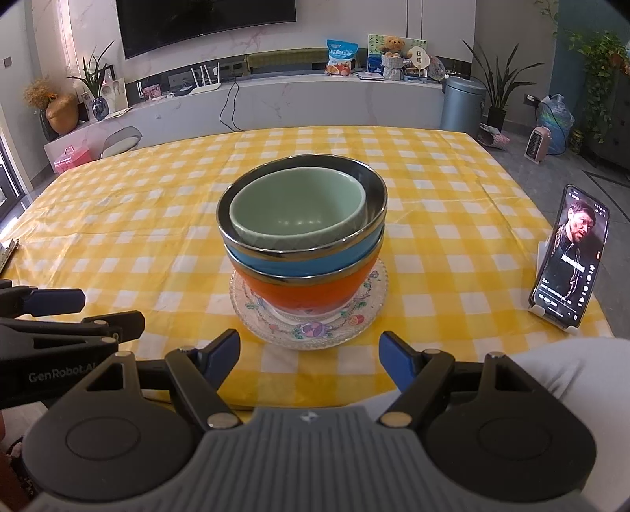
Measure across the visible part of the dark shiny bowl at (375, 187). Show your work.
Actual span ≈ 12.0 cm
Opposite edges: (218, 225), (386, 189)
Span in pixels = √((386 - 218)² + (225 - 189)²) = 172 px
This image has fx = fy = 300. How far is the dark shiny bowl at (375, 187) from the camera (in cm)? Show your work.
Distance = focal length · actual span / span in pixels = 300 · 12.0 / 172 = 20.9 cm
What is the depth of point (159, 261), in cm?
33.2
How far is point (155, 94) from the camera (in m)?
1.671
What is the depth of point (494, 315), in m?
0.255
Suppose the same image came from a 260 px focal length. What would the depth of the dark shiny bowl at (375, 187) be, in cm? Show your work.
Distance = focal length · actual span / span in pixels = 260 · 12.0 / 172 = 18.1 cm
